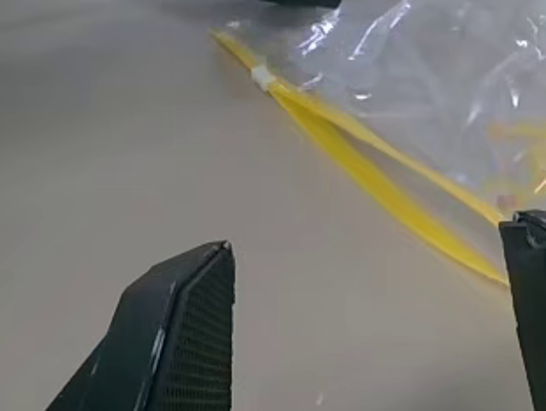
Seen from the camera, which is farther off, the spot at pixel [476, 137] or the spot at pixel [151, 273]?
spot at pixel [476, 137]
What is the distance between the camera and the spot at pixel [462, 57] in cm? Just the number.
32.6
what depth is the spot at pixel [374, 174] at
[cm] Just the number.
28.4
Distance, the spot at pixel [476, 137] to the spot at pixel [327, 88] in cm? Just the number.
7.0
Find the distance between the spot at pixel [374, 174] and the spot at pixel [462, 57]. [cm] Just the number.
8.7
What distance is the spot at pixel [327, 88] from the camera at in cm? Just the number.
31.4
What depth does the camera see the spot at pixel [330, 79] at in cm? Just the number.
31.8
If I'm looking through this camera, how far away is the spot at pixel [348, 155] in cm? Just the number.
29.1
